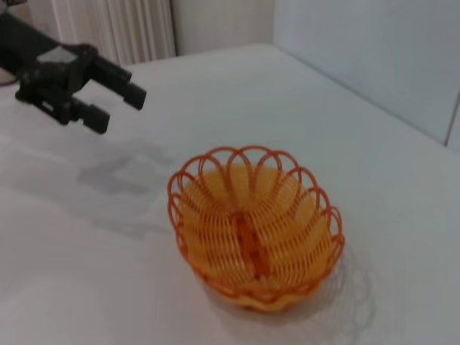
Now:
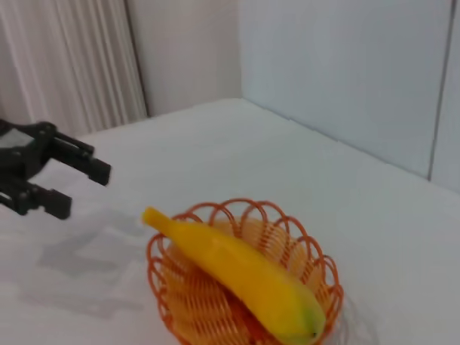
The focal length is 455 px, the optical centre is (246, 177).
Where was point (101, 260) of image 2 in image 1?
[131, 185]
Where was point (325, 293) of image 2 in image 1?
[328, 240]
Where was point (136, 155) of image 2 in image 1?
[168, 88]
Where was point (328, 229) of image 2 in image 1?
[340, 183]
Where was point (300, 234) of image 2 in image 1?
[311, 185]
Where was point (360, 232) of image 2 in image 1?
[370, 189]
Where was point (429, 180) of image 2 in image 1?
[445, 145]
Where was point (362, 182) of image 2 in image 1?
[380, 140]
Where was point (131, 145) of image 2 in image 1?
[163, 77]
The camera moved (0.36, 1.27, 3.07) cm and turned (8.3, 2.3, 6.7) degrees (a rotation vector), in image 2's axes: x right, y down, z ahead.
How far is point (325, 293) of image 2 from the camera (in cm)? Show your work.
In image 1: (328, 240)
Lens distortion: small
Corrected for the turn = (328, 240) rotated by (-8.3, -2.3, -6.7) degrees = (322, 299)
Disparity in y = 299 - 293 = 6 px, too small to triangulate
Depth ≈ 31.2 cm
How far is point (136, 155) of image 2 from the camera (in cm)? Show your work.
In image 1: (168, 88)
Lens distortion: small
Corrected for the turn = (168, 88) rotated by (-8.3, -2.3, -6.7) degrees = (145, 165)
Disparity in y = 165 - 155 = 10 px
Pixels from centre = 165 - 177 = -12 px
Depth = (focal length * move down - pixels from centre * move ahead) / disparity = (455 * 1.27 - (-12) * 3.07) / 10 = (577.85 - (-36.84)) / 10 = 614.69 / 10 = 61.5 cm
